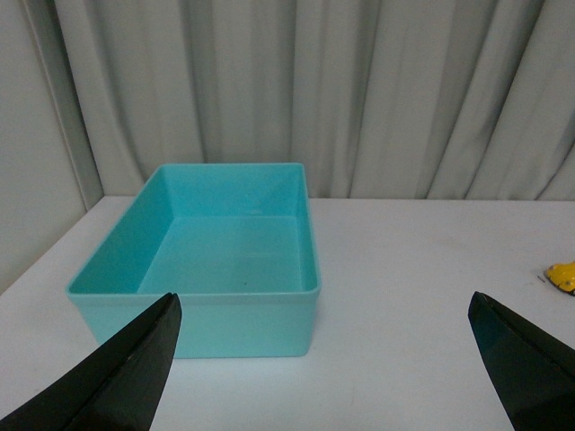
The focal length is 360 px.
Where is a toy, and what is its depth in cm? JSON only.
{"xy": [564, 277], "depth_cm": 48.2}
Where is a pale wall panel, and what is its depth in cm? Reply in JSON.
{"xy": [28, 152], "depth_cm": 51.8}
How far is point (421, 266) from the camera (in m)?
0.540
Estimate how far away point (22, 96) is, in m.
0.500
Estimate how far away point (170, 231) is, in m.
0.602
